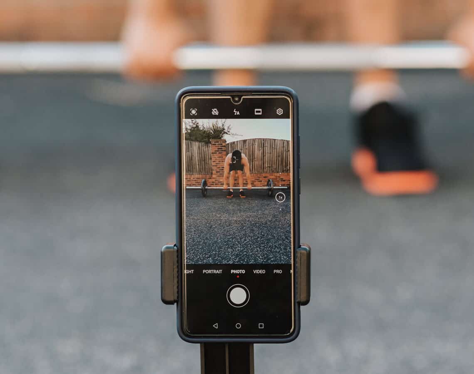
What's the z-distance of the phone holder clamp from the camera? Tell me briefly.
I'd say 61.8 centimetres.
camera to the black shoe at (x=391, y=152) distance pls
Tell me briefly.
The depth is 148.3 centimetres.
Is pixel (x=388, y=139) out past 400 centimetres from the camera?
Nope
Let me know the depth of the phone case. Tell me briefly.
Roughly 62.5 centimetres from the viewpoint.
Depth of the smartphone from the viewer? Tell me briefly.
Depth: 62.4 centimetres.
Based on this photo, what's the distance between pixel (x=223, y=208) and the black shoe at (x=391, y=152)? Tell me briefly.
Somewhere around 89.3 centimetres.
Compared with pixel (x=56, y=239), is pixel (x=223, y=208) farther from the camera?
Nope
